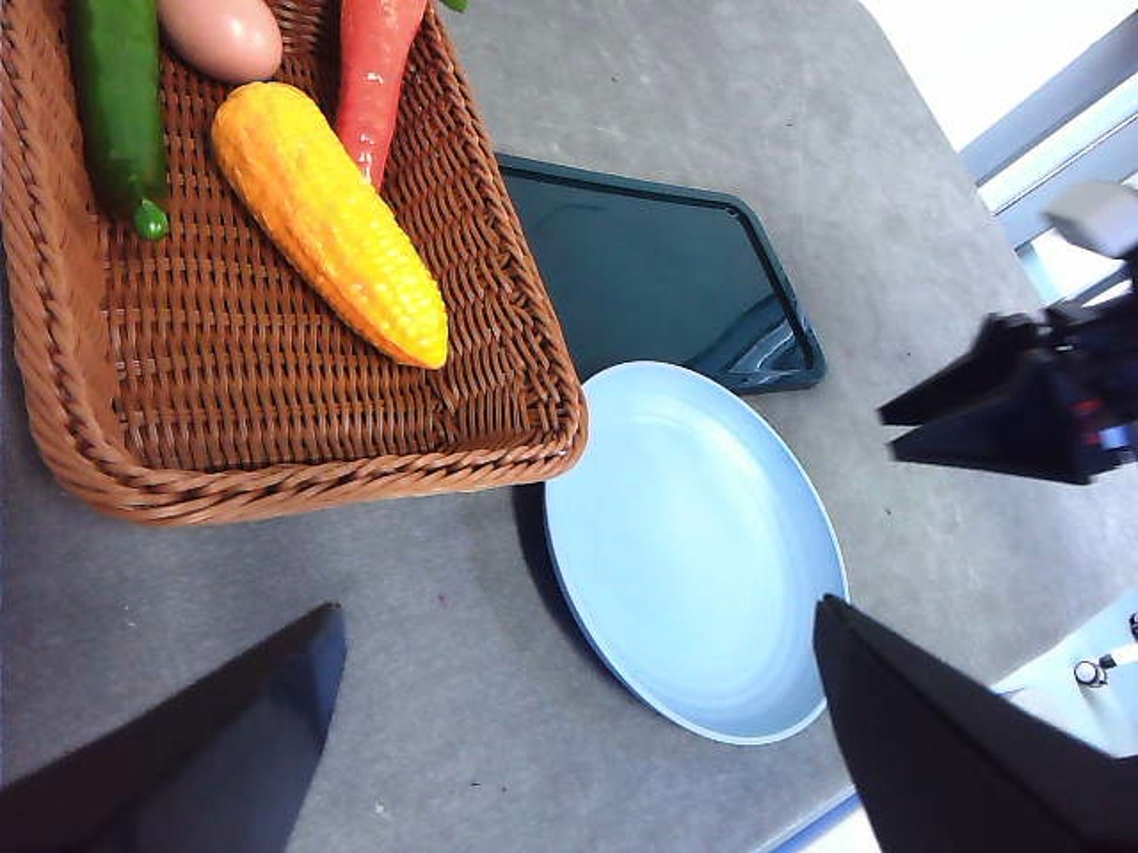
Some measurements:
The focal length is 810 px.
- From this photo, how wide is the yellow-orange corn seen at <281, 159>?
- 4 centimeters
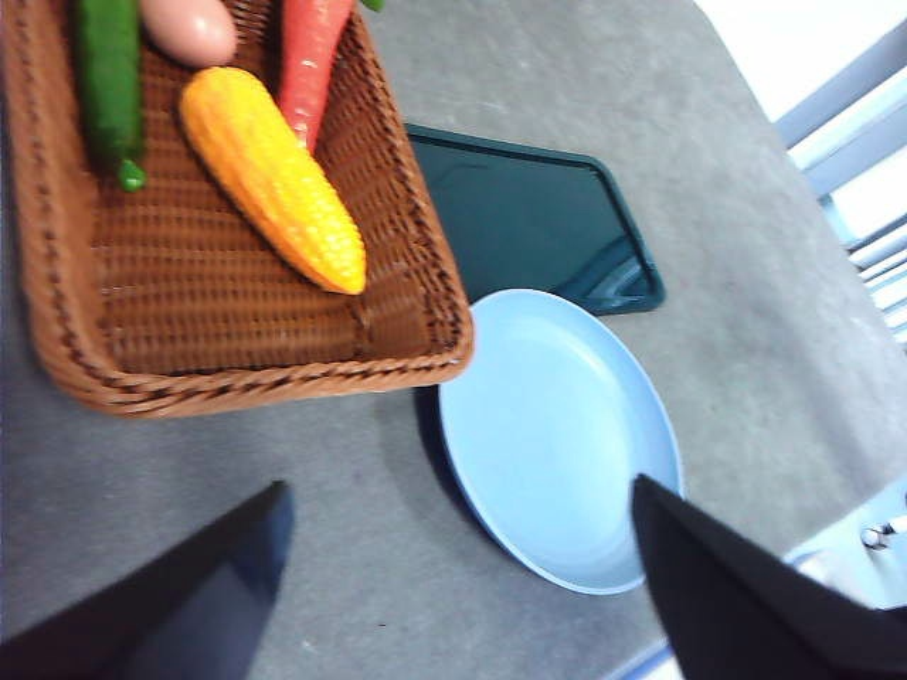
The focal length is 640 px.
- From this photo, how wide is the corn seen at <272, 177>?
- 5 centimeters
